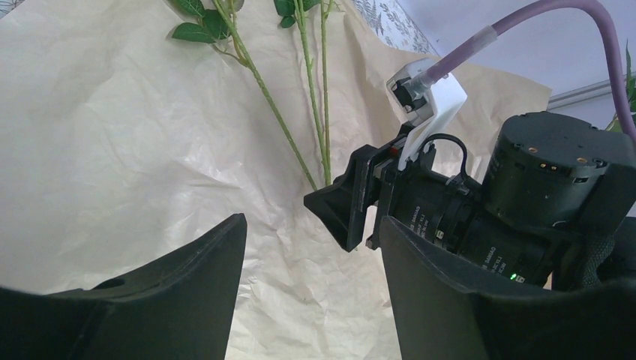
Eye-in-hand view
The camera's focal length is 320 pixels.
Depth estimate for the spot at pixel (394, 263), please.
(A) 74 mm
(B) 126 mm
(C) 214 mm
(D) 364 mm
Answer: B
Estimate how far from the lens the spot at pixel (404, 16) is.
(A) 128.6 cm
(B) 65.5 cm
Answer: B
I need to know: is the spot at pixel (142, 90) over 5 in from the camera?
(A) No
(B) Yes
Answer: B
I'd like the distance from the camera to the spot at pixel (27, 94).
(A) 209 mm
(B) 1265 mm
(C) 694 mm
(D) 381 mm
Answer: A
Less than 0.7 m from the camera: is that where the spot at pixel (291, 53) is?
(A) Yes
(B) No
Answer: A
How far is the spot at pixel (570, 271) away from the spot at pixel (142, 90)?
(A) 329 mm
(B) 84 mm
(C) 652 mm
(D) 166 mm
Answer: A
